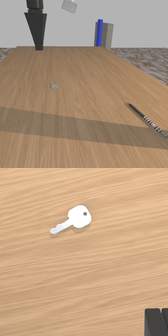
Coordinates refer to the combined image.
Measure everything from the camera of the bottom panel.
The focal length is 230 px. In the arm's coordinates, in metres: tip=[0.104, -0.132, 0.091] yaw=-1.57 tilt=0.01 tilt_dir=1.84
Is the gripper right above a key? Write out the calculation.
Key: at (74, 219)
Spot straight below the gripper: (135, 236)
Offset right in the picture ≈ -0.064 m
Offset up in the picture ≈ 0.022 m
Picture right, in the arm's axes = (cos(yaw), sin(yaw)) = (cos(-1.57), sin(-1.57)) = (0.001, -1.000)
Picture up, in the arm's axes = (-sin(yaw), cos(yaw)) = (1.000, 0.001)
Move = offset right * picture right + offset up * picture up = -0.064 * (0.001, -1.000) + 0.022 * (1.000, 0.001) = (0.022, 0.064) m
New position = tip + move = (0.104, -0.132) + (0.022, 0.064) = (0.126, -0.068) m
Distance to move = sqrt(0.022^2 + 0.064^2) = 0.068 m
Lined up (within 0.02 m)? 0.068 >= 0.02, so no
